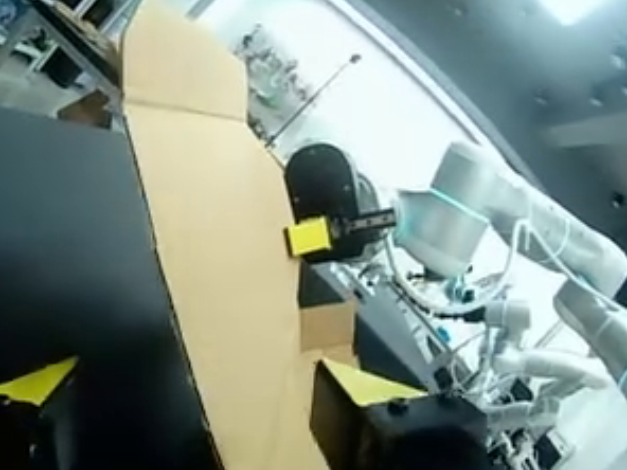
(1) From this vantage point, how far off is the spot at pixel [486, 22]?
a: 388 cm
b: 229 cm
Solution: a: 388 cm
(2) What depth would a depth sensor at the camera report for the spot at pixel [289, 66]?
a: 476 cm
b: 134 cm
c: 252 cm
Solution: a: 476 cm
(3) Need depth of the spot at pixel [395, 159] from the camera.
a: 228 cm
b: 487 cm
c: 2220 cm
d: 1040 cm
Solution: b: 487 cm
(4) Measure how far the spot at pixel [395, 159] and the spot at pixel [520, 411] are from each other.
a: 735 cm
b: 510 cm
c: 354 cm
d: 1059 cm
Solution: c: 354 cm
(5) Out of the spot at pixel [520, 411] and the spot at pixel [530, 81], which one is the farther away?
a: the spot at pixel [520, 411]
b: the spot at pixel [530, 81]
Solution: b: the spot at pixel [530, 81]
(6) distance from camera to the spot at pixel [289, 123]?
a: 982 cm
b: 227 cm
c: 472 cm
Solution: c: 472 cm
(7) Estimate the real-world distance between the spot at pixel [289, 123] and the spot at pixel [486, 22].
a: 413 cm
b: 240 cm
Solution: b: 240 cm
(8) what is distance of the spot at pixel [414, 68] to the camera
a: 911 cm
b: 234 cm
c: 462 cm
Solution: c: 462 cm
